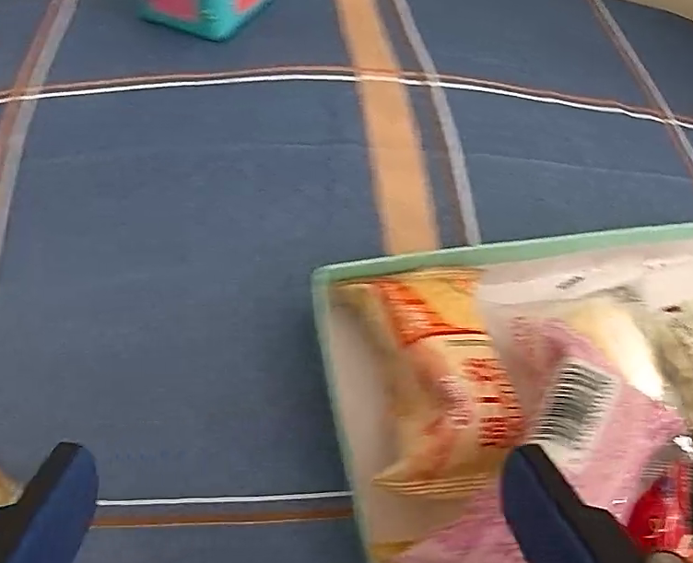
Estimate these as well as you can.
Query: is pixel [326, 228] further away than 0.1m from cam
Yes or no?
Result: yes
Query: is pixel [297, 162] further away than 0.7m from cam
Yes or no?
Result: no
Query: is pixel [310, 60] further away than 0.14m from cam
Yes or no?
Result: yes
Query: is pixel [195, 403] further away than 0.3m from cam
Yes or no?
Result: no
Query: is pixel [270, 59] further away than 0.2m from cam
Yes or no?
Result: yes
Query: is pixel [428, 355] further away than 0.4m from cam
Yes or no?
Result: no
